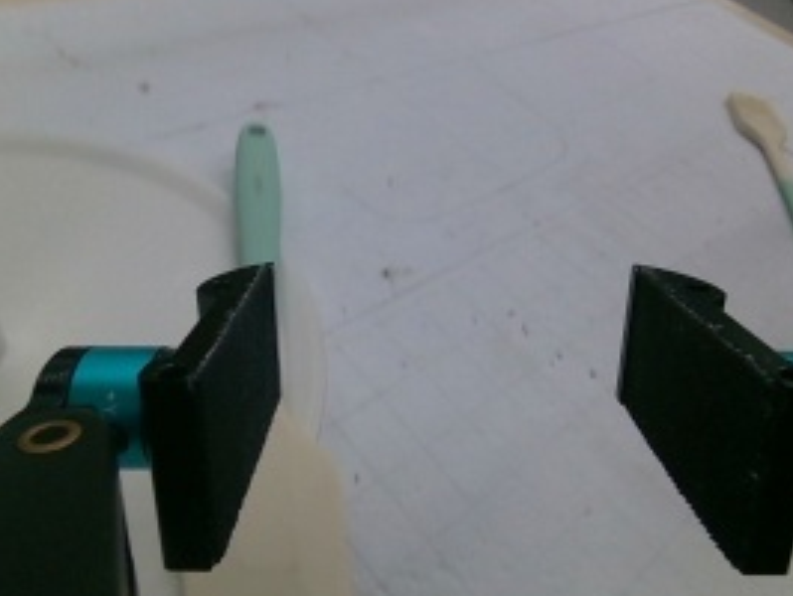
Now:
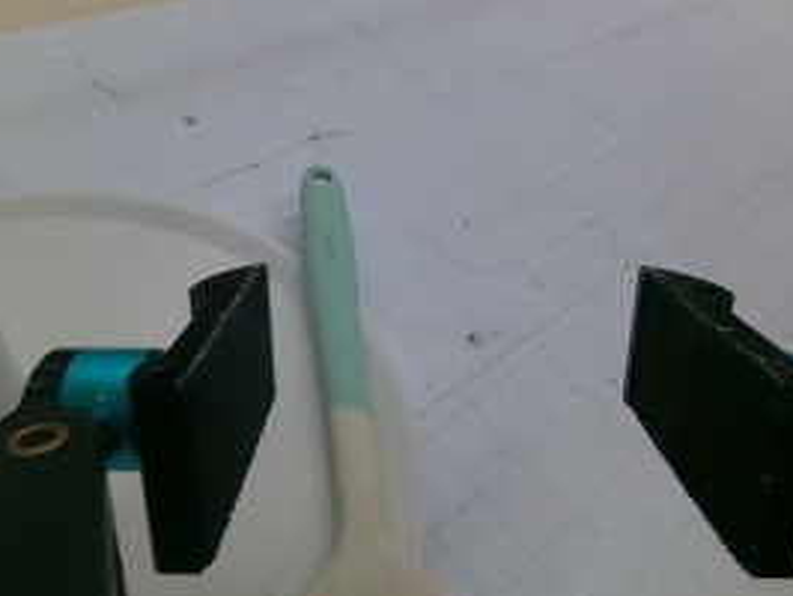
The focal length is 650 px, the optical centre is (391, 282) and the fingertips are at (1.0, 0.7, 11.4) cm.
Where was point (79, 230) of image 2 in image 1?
[37, 168]
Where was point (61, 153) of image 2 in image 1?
[24, 109]
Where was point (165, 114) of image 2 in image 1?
[122, 81]
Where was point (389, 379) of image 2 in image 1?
[306, 303]
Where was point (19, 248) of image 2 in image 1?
out of view
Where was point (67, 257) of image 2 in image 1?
[26, 189]
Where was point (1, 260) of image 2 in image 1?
out of view
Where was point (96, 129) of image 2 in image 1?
[59, 91]
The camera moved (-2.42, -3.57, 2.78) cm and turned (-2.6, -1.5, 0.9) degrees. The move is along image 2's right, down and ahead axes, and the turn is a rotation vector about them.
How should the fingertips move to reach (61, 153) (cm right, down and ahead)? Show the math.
In image 1: (24, 109)
Lens distortion: small
Without the rotation = (24, 109) rotated by (2.6, 1.5, -0.9) degrees = (39, 85)
Disparity in y = 85 - 153 = -68 px
Pixels from centre = 85 - 282 = -197 px
Depth = (focal length * move down - pixels from centre * move ahead) / disparity = (650 * (-3.57) - (-197) * 2.78) / (-68) = (-2320.5 - (-547.66)) / (-68) = -1772.84 / (-68) = 26.1 cm
Right of the camera = (x - centre x) * depth / focal length = (61 - 391) * 26.1 / 650 = -13.3 cm
Down from the camera = (y - centre y) * depth / focal length = (153 - 282) * 26.1 / 650 = -5.2 cm
From the fingertips = (right, down, depth) - fingertips = (-13.3, -5.2, 26.1) - (1.0, 0.7, 11.4) = (-14.3, -5.9, 14.7) cm
Between the fingers? no
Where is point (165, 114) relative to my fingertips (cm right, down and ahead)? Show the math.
In image 1: (122, 81)
Lens distortion: small
Without the rotation = (122, 81) rotated by (2.6, 1.5, -0.9) degrees = (135, 55)
Disparity in y = 55 - 114 = -59 px
Pixels from centre = 55 - 282 = -227 px
Depth = (focal length * move down - pixels from centre * move ahead) / disparity = (650 * (-3.57) - (-227) * 2.78) / (-59) = (-2320.5 - (-631.06)) / (-59) = -1689.44 / (-59) = 28.6 cm
Right of the camera = (x - centre x) * depth / focal length = (165 - 391) * 28.6 / 650 = -9.9 cm
Down from the camera = (y - centre y) * depth / focal length = (114 - 282) * 28.6 / 650 = -7.4 cm
From the fingertips = (right, down, depth) - fingertips = (-9.9, -7.4, 28.6) - (1.0, 0.7, 11.4) = (-10.9, -8.1, 17.2) cm
Between the fingers? no
